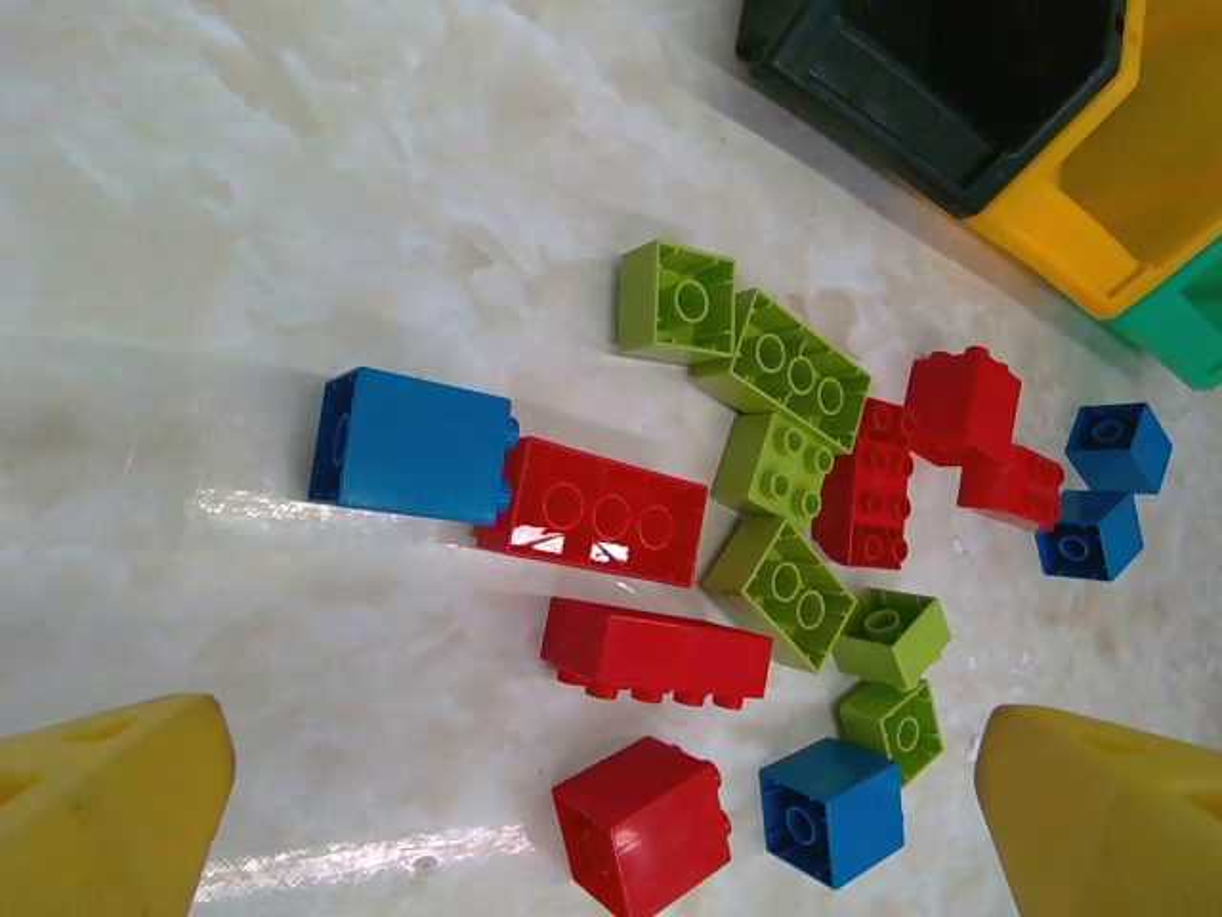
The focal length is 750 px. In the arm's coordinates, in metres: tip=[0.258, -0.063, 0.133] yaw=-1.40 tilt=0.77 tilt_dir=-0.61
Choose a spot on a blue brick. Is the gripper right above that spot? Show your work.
Blue brick: pixel (1117, 449)
Where the gripper would land: (340, 618)
Error right in the image ≈ 0.371 m
Error up in the image ≈ 0.061 m
Image right, in the arm's axes = (cos(yaw), sin(yaw)) = (cos(-1.40), sin(-1.40)) = (0.170, -0.985)
Image up, in the arm's axes = (-sin(yaw), cos(yaw)) = (0.985, 0.170)
Move = error right × image right + error up × image up = 0.371 × (0.170, -0.985) + 0.061 × (0.985, 0.170) = (0.123, -0.355) m
New position = tip + move = (0.258, -0.063) + (0.123, -0.355) = (0.381, -0.418) m
Length of the move = √(0.123² + (-0.355)²) = 0.376 m
Lined up (within 0.02 m)? 0.376 ≥ 0.02, so no
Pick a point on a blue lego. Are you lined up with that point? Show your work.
Blue lego: pixel (413, 447)
Where the gripper would land: (340, 618)
Error right in the image ≈ 0.006 m
Error up in the image ≈ 0.042 m
Image right, in the arm's axes = (cos(yaw), sin(yaw)) = (cos(-1.40), sin(-1.40)) = (0.170, -0.985)
Image up, in the arm's axes = (-sin(yaw), cos(yaw)) = (0.985, 0.170)
Move = error right × image right + error up × image up = 0.006 × (0.170, -0.985) + 0.042 × (0.985, 0.170) = (0.042, 0.001) m
New position = tip + move = (0.258, -0.063) + (0.042, 0.001) = (0.300, -0.062) m
Length of the move = √(0.042² + 0.001²) = 0.042 m
Lined up (within 0.02 m)? 0.042 ≥ 0.02, so no
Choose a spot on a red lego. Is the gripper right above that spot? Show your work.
Red lego: pixel (642, 820)
Where the gripper would land: (340, 618)
Error right in the image ≈ 0.075 m
Error up in the image ≈ -0.058 m
Image right, in the arm's axes = (cos(yaw), sin(yaw)) = (cos(-1.40), sin(-1.40)) = (0.170, -0.985)
Image up, in the arm's axes = (-sin(yaw), cos(yaw)) = (0.985, 0.170)
Move = error right × image right + error up × image up = 0.075 × (0.170, -0.985) + (-0.058) × (0.985, 0.170) = (-0.044, -0.084) m
New position = tip + move = (0.258, -0.063) + (-0.044, -0.084) = (0.214, -0.147) m
Length of the move = √((-0.044)² + (-0.084)²) = 0.095 m
Lined up (within 0.02 m)? 0.095 ≥ 0.02, so no
